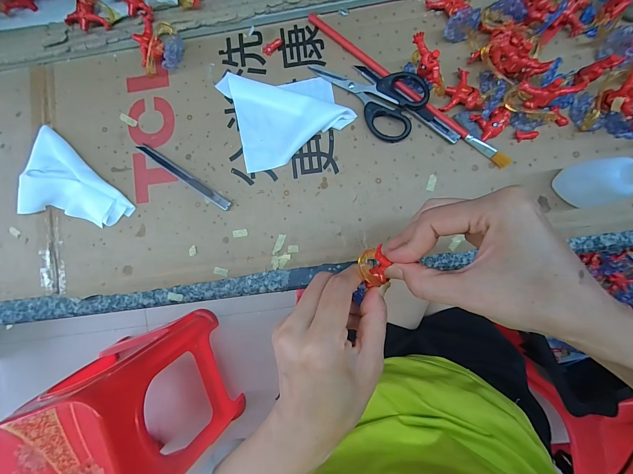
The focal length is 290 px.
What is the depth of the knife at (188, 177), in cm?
32.0
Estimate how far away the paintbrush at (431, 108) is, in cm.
30.8
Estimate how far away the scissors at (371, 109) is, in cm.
30.6
